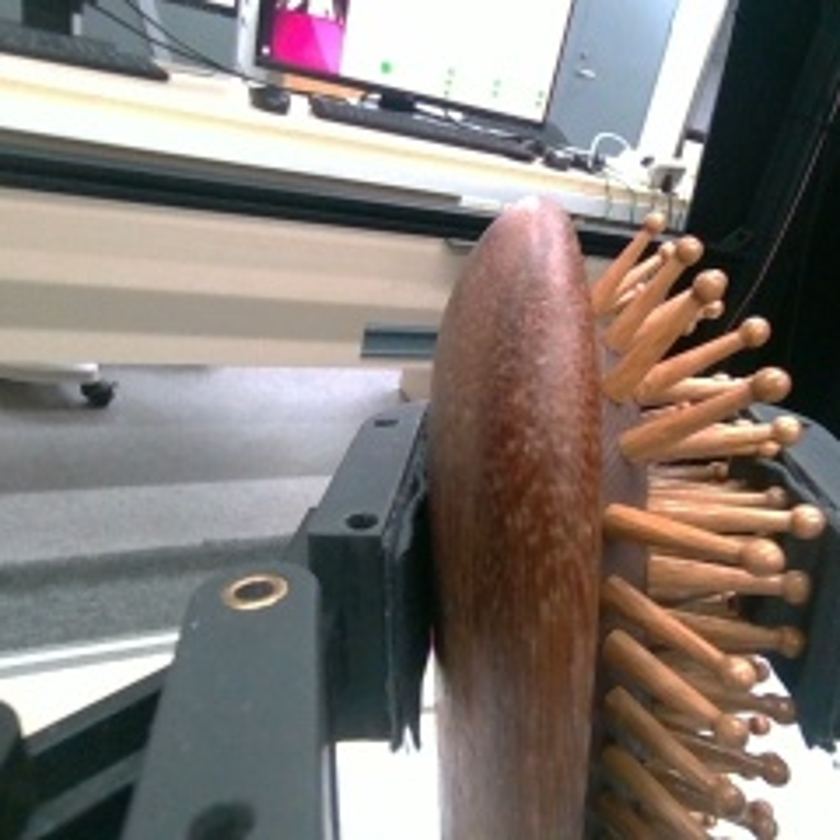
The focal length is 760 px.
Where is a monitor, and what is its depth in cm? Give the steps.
Position in the image: (463, 57)
Edges: (239, 63), (558, 63)
Apparent size = 558 - 239 = 319 px
Actual size ≈ 64.4 cm
Depth = focal length × actual size / apparent size = 760 × 64.4 / 319 = 153.4 cm
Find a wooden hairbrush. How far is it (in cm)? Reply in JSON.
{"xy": [635, 715], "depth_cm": 8.7}
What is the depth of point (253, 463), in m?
1.636
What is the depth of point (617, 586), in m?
0.089
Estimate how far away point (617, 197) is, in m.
1.465
